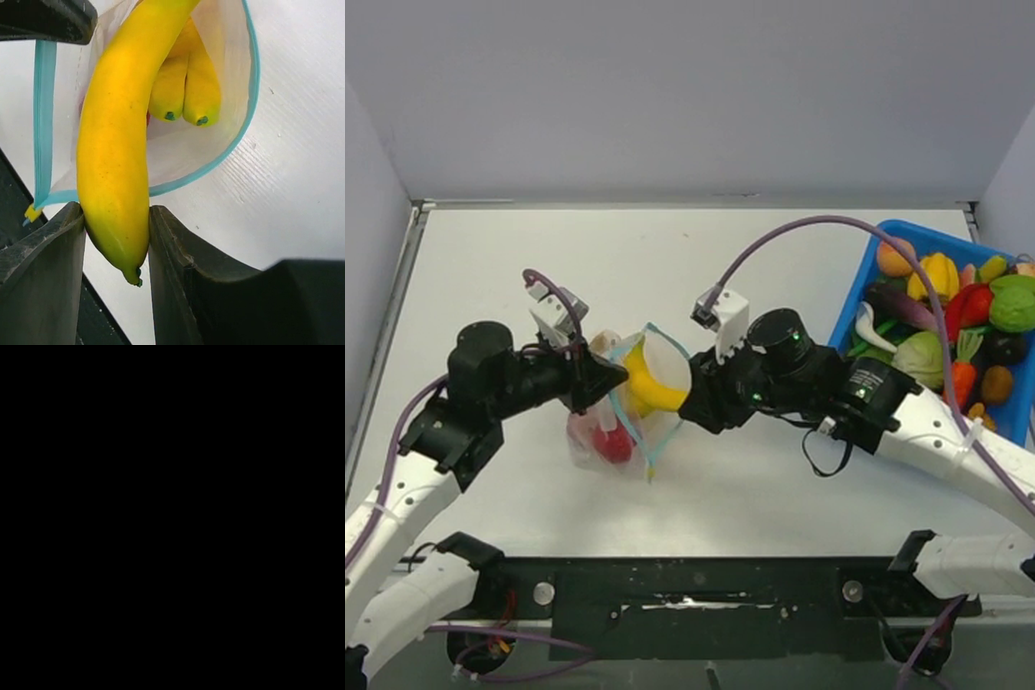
Q1. Would you say the bag at [179, 154] is behind the banana at [114, 144], depth-wise, from the camera's view?
A1. Yes

Q2. Give an estimate of the distance between the bag at [179, 154] and point [305, 187]. (in centimetres) No need to be exact. Tell me briefly.
A2. Roughly 13 centimeters.

Q3. I want to know how far point [196, 152] is from the camera. (in centimetres) No need to be exact. Tell me briefly.
A3. The depth is 36 centimeters.

Q4. Would point [305, 187] be more than 80 centimeters from the camera in this shot?
A4. No

Q5. Compare point [221, 276] with point [285, 209]: which one is closer to the camera? Tell me briefly.
A5. I'd say point [221, 276].

Q6. Please tell me the depth of point [280, 136] as seen from the camera. (in centimetres) No need to be exact. Tell me briefly.
A6. The camera is 35 centimeters from point [280, 136].

Q7. Estimate the distance from the camera to point [1, 188]. (in centimetres) No need to be exact. Tell me briefly.
A7. Looks like 39 centimeters.

Q8. How far away does point [253, 231] sit from the point where this was shot, in centimetres? No need to be exact. Tell me briefly.
A8. 35 centimeters or so.

